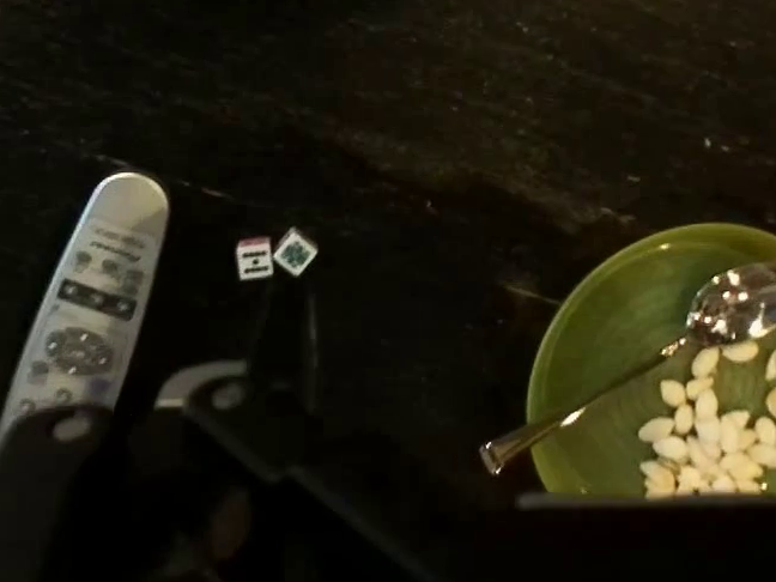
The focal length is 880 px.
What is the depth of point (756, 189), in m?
0.469
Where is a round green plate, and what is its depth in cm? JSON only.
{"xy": [617, 322], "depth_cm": 47.1}
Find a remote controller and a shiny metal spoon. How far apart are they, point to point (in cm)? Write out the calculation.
Remote controller: pixel (85, 331), depth ≈ 41.1 cm
Shiny metal spoon: pixel (740, 298), depth ≈ 46.0 cm
Difference in the image plane ≈ 32.6 cm
Depth difference = 46.0 - 41.1 = 4.9 cm
Distance = √(difference in the image plane² + depth difference²) = √(32.6² + 4.9²) = 33.0 cm
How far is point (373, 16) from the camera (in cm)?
42.6
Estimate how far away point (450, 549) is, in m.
0.081
